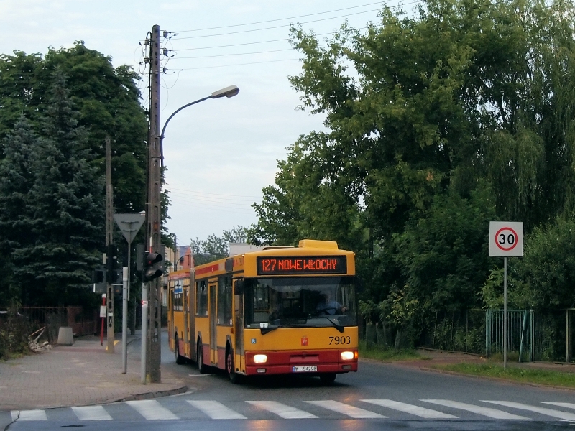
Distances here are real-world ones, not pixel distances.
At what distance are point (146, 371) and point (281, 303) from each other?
3.65m

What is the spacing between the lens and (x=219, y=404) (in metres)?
15.2

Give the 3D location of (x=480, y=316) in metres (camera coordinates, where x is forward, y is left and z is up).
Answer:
(28.04, -5.83, -3.05)

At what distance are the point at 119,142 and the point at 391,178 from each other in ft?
65.0

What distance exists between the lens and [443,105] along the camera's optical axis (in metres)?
33.3

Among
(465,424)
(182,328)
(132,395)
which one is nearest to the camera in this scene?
(465,424)

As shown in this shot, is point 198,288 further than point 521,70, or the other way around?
point 521,70

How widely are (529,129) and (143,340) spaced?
18.5m

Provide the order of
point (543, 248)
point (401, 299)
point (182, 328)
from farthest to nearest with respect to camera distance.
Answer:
point (401, 299) > point (182, 328) > point (543, 248)

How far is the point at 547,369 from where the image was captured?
71.3 feet

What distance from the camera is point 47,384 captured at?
19.2 metres

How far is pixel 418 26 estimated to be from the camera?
3423cm

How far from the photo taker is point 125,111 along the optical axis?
162ft

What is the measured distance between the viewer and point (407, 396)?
16156mm

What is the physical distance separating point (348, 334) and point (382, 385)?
4.94 ft

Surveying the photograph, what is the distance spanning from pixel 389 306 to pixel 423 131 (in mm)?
6416

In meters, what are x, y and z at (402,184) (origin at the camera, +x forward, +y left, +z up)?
(34.13, -4.25, 1.13)

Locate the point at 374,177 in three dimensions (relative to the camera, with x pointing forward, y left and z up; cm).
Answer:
(3420, -320, 139)

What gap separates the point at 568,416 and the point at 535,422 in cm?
107

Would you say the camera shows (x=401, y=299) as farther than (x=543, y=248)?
Yes

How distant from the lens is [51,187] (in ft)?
141

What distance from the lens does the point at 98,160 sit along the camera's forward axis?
45.8 meters

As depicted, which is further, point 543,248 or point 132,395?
point 543,248
